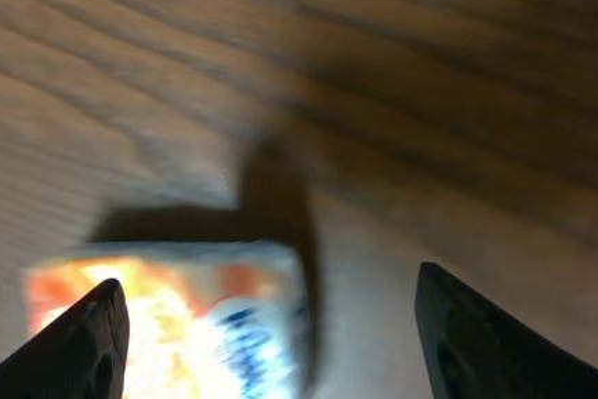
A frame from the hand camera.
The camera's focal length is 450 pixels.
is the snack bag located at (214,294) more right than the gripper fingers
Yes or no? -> No.
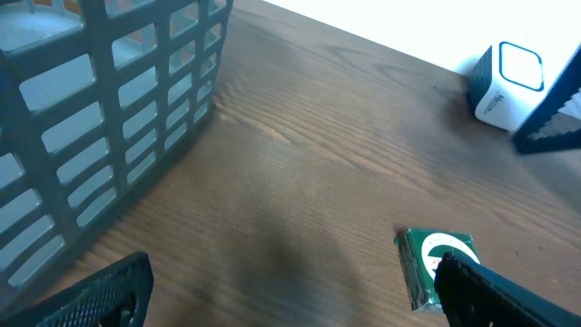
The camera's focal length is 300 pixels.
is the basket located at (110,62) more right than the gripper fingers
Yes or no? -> No.
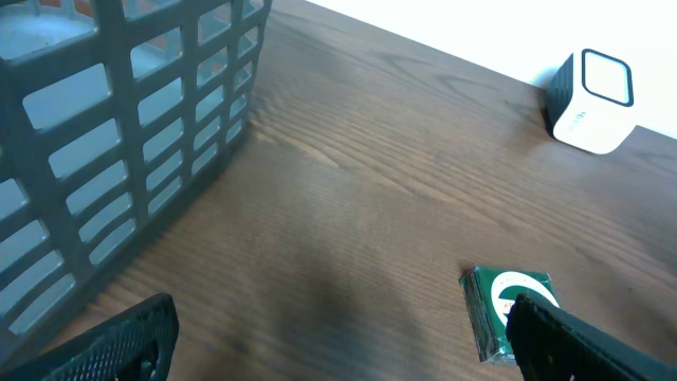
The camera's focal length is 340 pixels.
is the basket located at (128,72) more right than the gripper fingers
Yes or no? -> No.
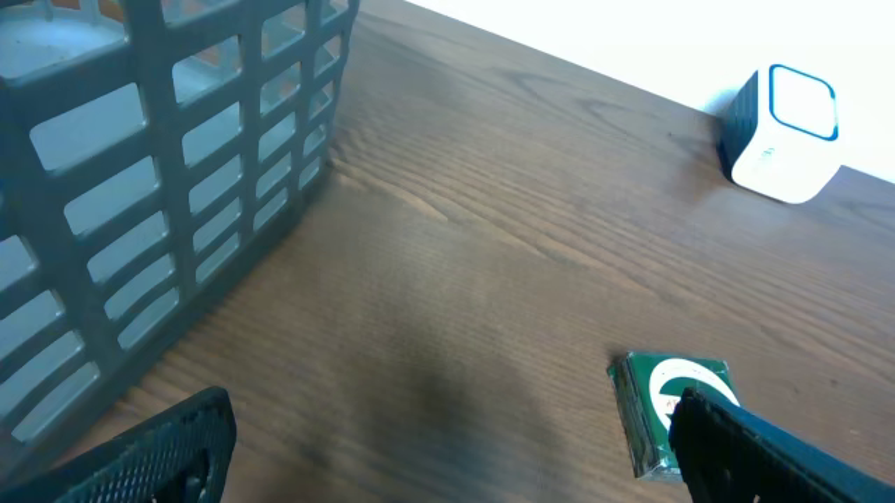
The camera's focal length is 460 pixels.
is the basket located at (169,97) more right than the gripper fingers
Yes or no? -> No.
